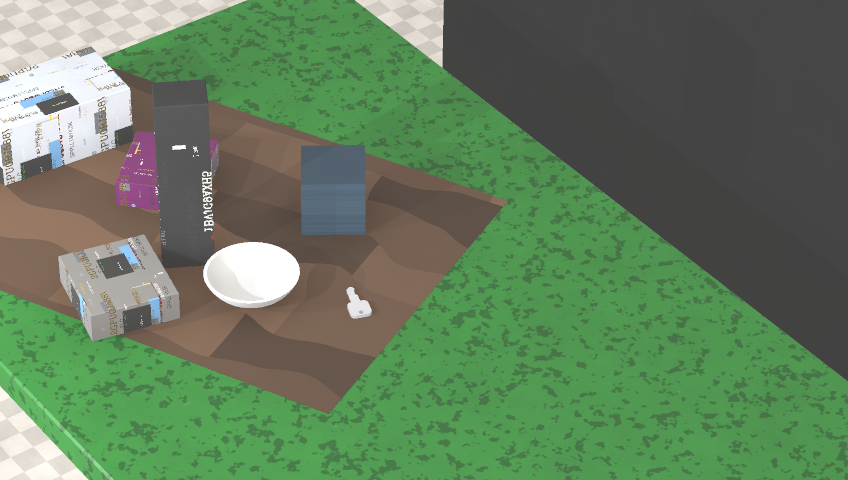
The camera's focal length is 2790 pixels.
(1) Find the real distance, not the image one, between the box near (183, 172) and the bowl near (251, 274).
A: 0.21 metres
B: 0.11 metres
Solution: B
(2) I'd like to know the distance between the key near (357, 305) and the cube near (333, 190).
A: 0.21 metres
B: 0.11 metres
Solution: B
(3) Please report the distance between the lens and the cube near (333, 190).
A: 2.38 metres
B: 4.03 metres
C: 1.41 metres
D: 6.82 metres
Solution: A
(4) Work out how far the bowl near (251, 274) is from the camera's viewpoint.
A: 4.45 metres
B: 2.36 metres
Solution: B
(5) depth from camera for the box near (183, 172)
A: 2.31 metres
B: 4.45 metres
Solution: A
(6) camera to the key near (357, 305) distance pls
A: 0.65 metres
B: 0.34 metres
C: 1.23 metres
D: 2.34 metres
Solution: D
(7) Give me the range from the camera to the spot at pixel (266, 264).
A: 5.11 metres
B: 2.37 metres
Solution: B
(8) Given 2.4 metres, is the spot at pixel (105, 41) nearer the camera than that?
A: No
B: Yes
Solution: A
